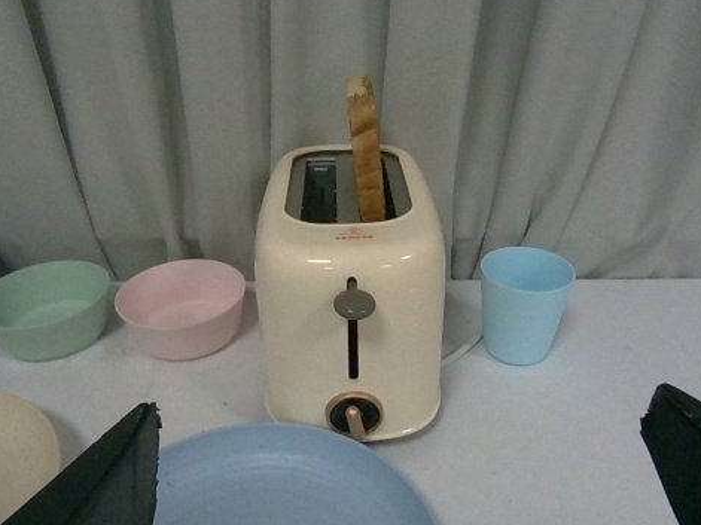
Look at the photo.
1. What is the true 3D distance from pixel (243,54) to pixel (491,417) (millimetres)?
353 mm
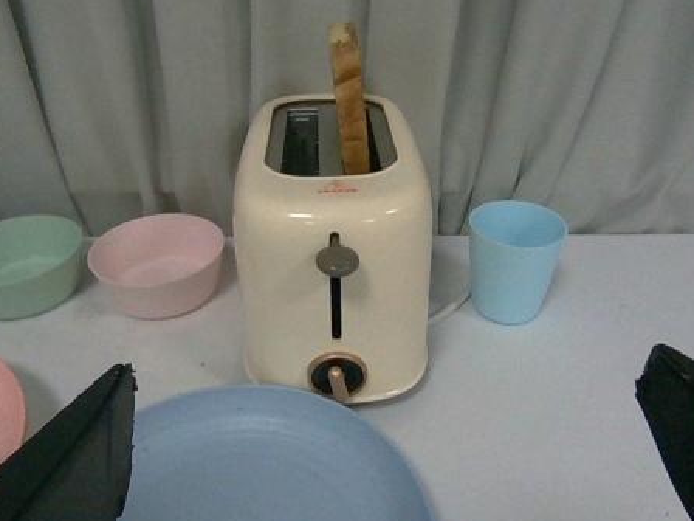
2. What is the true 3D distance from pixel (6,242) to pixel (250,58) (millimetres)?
293 mm
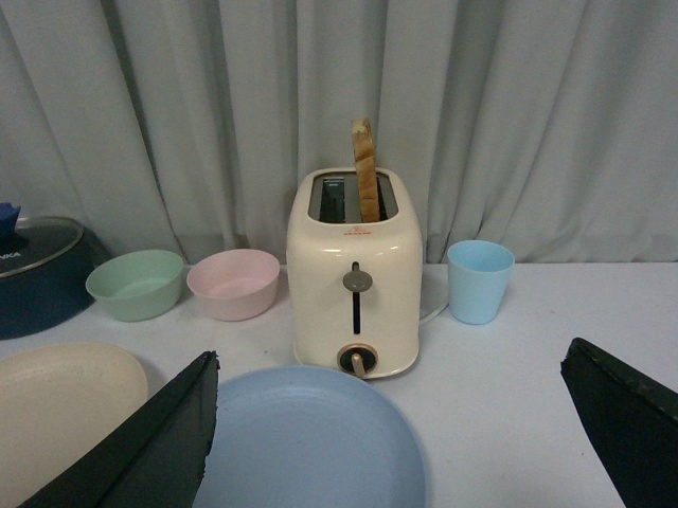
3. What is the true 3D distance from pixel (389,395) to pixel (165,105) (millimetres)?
420 mm
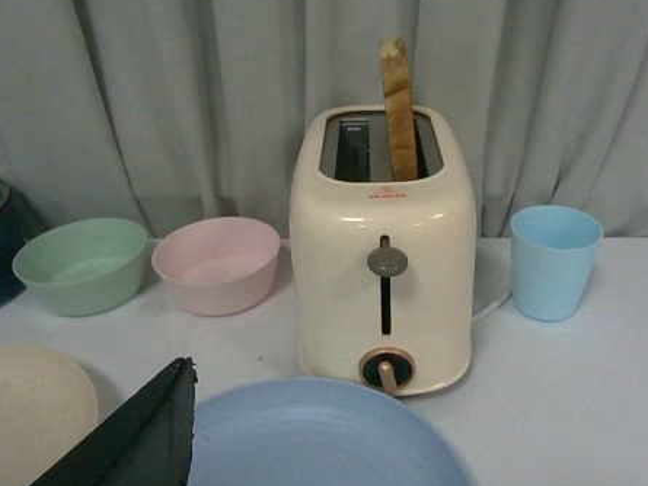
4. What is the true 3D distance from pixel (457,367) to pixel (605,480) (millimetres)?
119 mm
